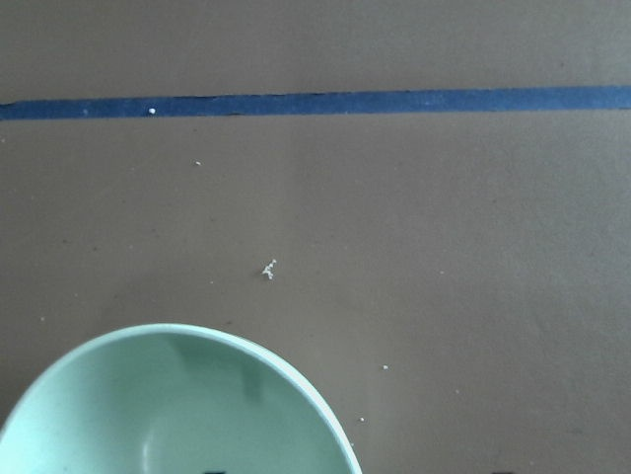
the point at <509, 63> camera range	19.6 cm.
the point at <320, 116> ↔ the point at <205, 312> distance	10.3 cm.
3D distance between the point at <273, 217> and the point at <509, 63>	12.2 cm.
